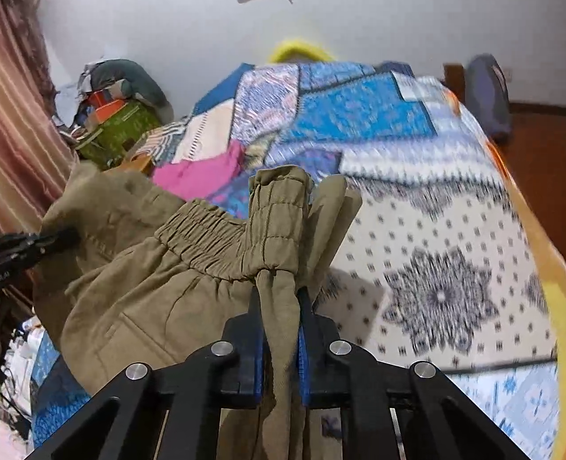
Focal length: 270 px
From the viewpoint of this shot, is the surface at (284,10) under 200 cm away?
yes

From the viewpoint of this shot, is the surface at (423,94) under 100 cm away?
yes

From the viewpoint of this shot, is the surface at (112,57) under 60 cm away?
no

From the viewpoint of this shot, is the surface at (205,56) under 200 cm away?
yes

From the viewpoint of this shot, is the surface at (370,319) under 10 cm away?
no

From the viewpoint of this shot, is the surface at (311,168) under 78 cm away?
yes

